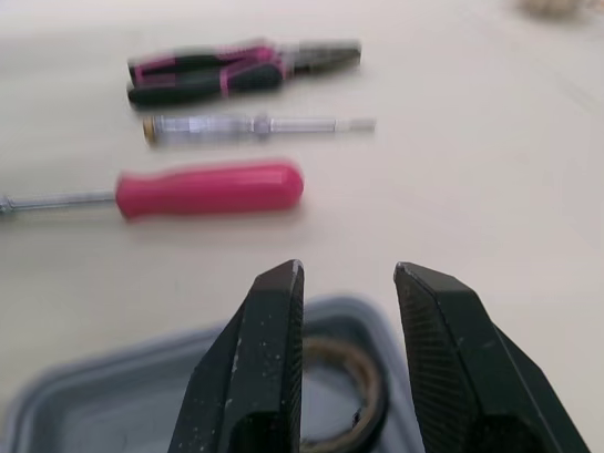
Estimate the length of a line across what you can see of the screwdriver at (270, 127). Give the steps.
Real size ~ 13.7 cm
Endpoints: (144, 129), (374, 127)
Size in pixels = sqrt((374 - 144)**2 + (129 - 127)**2) = 230 px
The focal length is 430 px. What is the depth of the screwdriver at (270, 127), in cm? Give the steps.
Depth = focal length * real size / size in pixels = 430 * 13.7 / 230 = 25.6 cm
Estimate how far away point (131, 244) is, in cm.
20.2
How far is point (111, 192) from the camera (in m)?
0.23
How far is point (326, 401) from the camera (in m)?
0.14
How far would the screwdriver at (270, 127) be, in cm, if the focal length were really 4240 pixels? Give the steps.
Depth = focal length * real size / size in pixels = 4240 * 13.7 / 230 = 252.6 cm
